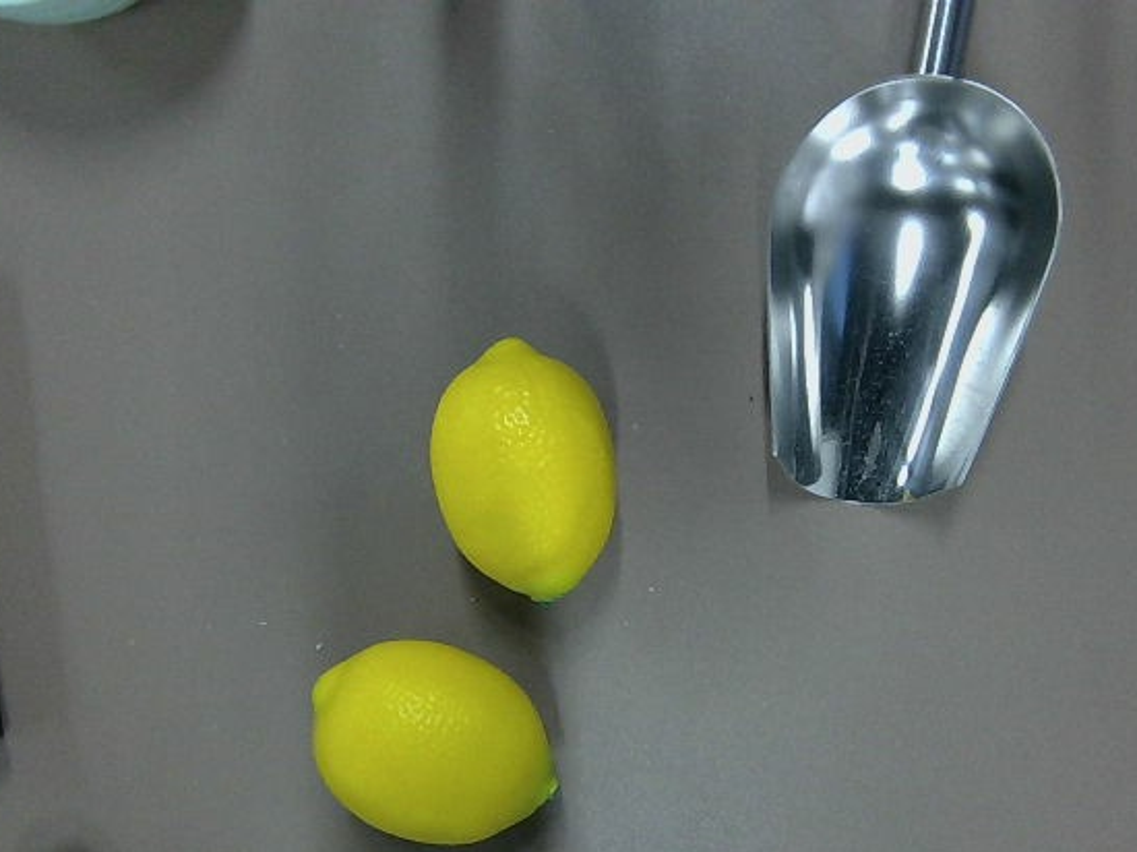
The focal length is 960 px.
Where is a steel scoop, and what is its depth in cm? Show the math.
Pixel: (916, 207)
Opposite edges: (815, 493), (967, 82)
Size in pixels = √((967 − 815)² + (493 − 82)²) = 438 px
Real size ≈ 14.9 cm
Distance = focal length × real size / size in pixels = 960 × 14.9 / 438 = 32.7 cm
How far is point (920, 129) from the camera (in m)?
0.324
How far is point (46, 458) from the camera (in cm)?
39.0
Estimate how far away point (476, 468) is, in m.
0.321
